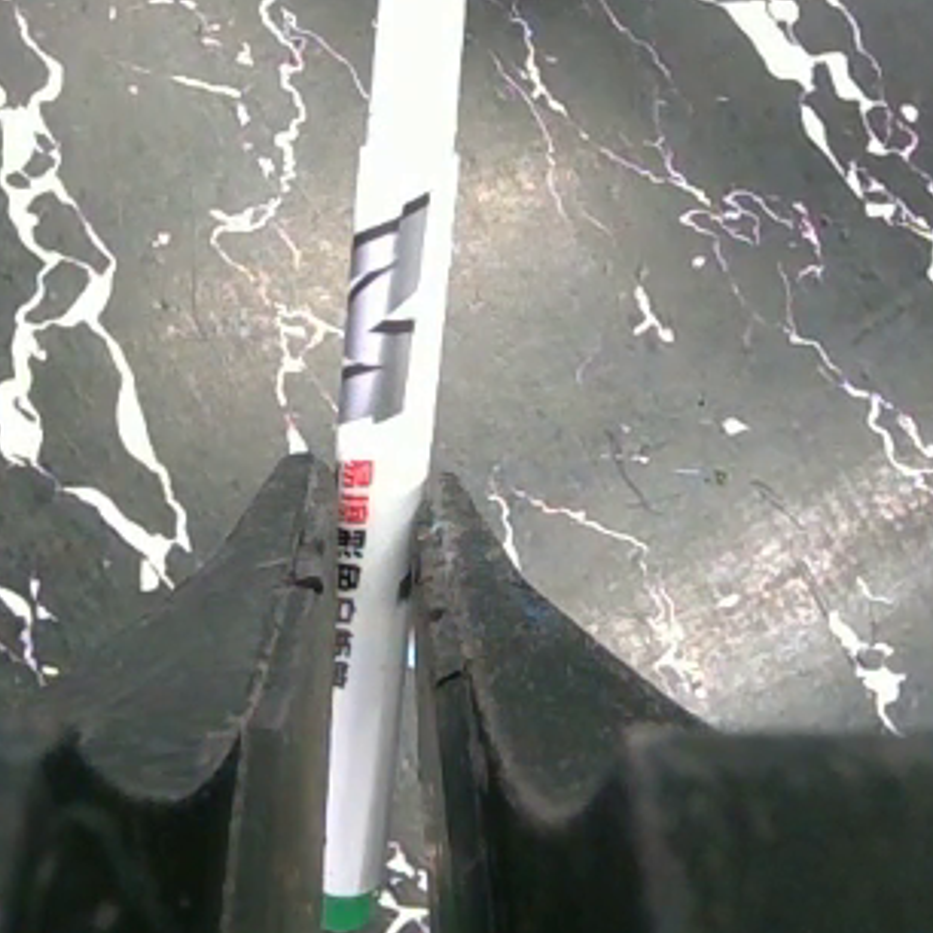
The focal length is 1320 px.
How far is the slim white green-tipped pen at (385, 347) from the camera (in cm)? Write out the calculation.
Real size ≈ 1.0 cm
Opposite edges: (342, 344), (440, 352)
Size in the image = √((440 - 342)² + (352 - 344)²) = 98 px
Distance = focal length · real size / size in the image = 1320 · 1.0 / 98 = 13.5 cm
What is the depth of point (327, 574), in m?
0.129
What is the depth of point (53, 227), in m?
0.329
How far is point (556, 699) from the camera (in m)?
0.082
